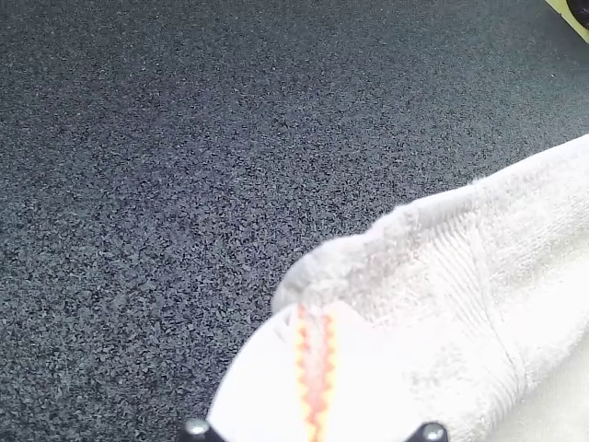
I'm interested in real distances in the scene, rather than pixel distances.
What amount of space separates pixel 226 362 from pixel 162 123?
0.13m

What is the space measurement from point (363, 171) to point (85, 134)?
0.15 m

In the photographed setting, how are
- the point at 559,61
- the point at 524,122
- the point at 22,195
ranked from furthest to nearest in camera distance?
the point at 559,61 > the point at 524,122 > the point at 22,195

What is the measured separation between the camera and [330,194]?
10.36 inches

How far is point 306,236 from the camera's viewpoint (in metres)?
0.24

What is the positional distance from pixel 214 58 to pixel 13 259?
0.581 ft

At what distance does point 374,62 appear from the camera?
0.35m

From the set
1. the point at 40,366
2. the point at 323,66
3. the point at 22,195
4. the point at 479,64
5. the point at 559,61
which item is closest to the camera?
the point at 40,366

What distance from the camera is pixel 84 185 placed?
0.700 ft

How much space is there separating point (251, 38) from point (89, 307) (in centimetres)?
21.3

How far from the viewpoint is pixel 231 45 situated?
0.31 m

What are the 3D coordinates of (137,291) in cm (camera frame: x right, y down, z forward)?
(-7.6, 2.6, 19.7)

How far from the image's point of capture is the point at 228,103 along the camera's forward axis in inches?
10.82

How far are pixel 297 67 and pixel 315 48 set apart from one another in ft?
0.10

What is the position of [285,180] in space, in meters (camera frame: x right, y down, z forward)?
(-0.018, -0.025, 0.258)

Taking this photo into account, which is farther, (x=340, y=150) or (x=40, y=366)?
(x=340, y=150)

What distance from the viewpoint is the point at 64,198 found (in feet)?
0.68

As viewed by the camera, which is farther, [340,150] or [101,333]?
[340,150]

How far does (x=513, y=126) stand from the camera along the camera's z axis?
1.231 feet

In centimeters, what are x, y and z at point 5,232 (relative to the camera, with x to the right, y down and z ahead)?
(-14.1, 0.1, 18.5)

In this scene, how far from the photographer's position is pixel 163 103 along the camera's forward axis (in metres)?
0.26

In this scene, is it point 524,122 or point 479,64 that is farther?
point 479,64

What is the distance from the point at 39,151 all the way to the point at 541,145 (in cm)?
36.3
